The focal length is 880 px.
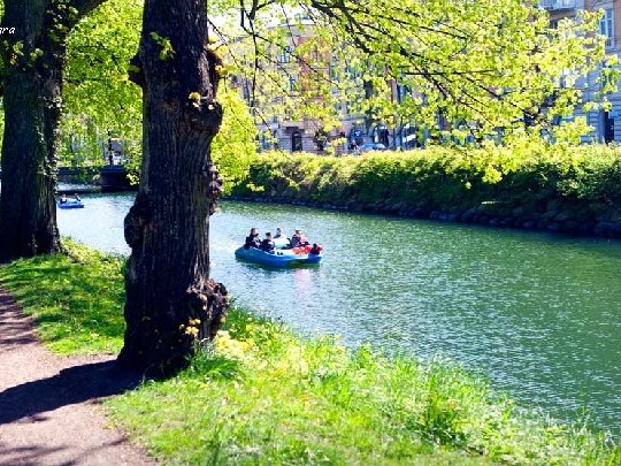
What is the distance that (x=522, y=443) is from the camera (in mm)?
8422

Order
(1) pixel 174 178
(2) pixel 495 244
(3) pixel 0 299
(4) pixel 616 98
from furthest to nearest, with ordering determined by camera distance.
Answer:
(4) pixel 616 98
(2) pixel 495 244
(3) pixel 0 299
(1) pixel 174 178

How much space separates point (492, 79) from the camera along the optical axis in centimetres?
1178

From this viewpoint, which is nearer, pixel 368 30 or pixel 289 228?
pixel 368 30

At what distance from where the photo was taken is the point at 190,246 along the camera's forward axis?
926 centimetres

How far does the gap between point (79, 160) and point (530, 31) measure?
19032 millimetres

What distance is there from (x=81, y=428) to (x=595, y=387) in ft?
29.8

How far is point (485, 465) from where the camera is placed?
24.1ft

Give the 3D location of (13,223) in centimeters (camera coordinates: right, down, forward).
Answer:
(-618, -19, 1820)

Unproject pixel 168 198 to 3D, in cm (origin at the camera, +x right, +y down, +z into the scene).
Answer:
(-148, -36, 918)

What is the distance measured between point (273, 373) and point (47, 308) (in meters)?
5.12

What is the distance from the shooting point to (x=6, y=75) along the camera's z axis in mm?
17804

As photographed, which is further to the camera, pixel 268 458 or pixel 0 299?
pixel 0 299

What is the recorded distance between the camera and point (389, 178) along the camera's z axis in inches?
1896

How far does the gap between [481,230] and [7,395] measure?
101 feet

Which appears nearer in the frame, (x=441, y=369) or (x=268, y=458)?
(x=268, y=458)

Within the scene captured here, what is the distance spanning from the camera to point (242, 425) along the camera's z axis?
7329 mm

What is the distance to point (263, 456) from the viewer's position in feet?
22.1

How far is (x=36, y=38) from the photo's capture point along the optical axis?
17.0m

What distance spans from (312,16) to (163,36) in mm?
5063

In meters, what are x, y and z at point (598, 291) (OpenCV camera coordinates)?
(7.33, 1.49, 22.59)

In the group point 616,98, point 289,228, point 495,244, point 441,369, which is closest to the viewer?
point 441,369

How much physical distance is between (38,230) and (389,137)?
5661cm
